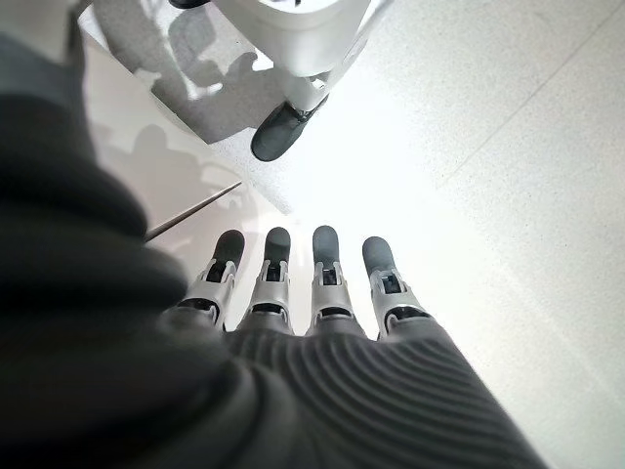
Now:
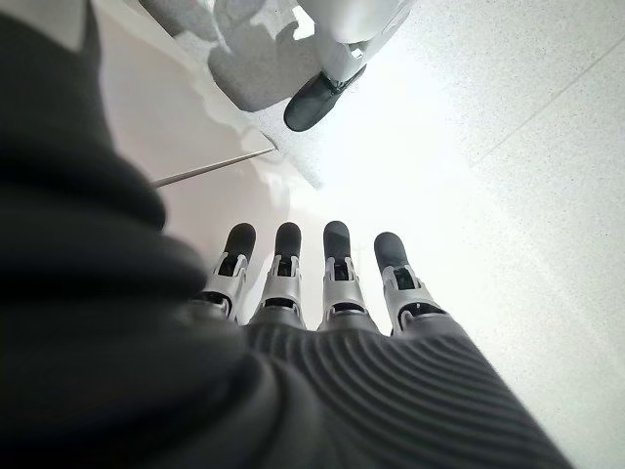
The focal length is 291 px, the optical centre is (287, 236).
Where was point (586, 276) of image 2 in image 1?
[552, 285]
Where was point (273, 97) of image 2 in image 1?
[238, 127]
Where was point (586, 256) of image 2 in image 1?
[550, 267]
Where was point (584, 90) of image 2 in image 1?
[533, 112]
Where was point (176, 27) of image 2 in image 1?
[132, 58]
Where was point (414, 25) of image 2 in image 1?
[373, 57]
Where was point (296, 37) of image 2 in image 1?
[255, 69]
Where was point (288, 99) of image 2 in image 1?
[254, 129]
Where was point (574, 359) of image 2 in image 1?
[551, 367]
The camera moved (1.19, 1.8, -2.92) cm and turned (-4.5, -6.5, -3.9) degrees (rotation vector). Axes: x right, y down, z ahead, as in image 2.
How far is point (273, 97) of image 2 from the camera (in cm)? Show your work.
Same point in image 1: (238, 127)
Lens distortion: small
Without the rotation = (238, 127) rotated by (4.5, 6.5, 3.9) degrees = (279, 99)
Disparity in x = 279 − 273 = 6 px, too small to triangulate
Depth by eye ≈ 51.1 cm
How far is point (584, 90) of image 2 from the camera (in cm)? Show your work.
Same point in image 1: (533, 112)
Lens distortion: too large to triangulate
Depth by eye ≈ 47.2 cm
